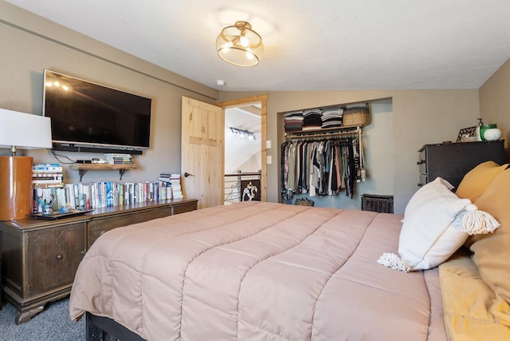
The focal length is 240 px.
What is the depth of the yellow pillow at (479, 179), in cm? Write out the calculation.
Opposite edges: (455, 193), (509, 164)
True size: about 31.4 cm
Size in the image = sqrt((509 - 455)^2 + (193 - 164)^2) = 61 px
Distance from the camera = focal length * true size / size in the image = 240 * 31.4 / 61 = 123.5 cm
